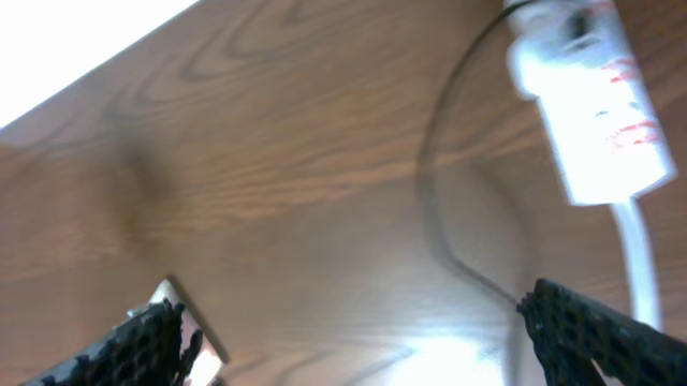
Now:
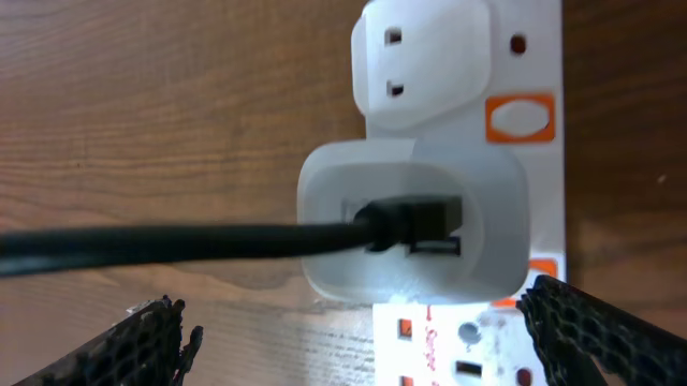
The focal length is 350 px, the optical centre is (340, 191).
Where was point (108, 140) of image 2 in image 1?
[343, 108]
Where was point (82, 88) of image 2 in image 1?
[317, 86]
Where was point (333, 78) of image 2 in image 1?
[489, 35]
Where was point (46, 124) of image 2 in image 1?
[289, 116]
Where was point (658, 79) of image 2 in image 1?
out of view
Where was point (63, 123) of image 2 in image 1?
[304, 110]
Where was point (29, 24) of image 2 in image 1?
[270, 64]
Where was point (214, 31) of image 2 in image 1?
[411, 33]
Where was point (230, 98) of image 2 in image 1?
[429, 61]
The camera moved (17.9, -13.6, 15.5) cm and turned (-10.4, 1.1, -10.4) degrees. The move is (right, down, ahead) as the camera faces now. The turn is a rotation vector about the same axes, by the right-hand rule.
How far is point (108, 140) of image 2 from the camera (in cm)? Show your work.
Same point in image 1: (343, 108)
Lens distortion: small
Corrected for the turn = (343, 108) rotated by (10.4, -1.1, 10.4) degrees = (358, 39)
Parallax in x = 358 - 108 = 250 px
Pixels from centre = 358 - 340 = 18 px
Depth = (focal length * move right - pixels from centre * move ahead) / parallax = (350 * 17.9 - 18 * 15.5) / 250 = (6265 - 279) / 250 = 5986 / 250 = 23.9 cm
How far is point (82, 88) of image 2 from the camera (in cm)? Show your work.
Same point in image 1: (317, 86)
Lens distortion: small
Corrected for the turn = (317, 86) rotated by (10.4, -1.1, 10.4) degrees = (335, 9)
Parallax in x = 335 - 82 = 253 px
Pixels from centre = 335 - 340 = -5 px
Depth = (focal length * move right - pixels from centre * move ahead) / parallax = (350 * 17.9 - (-5) * 15.5) / 253 = (6265 - (-77.5)) / 253 = 6342.5 / 253 = 25.1 cm
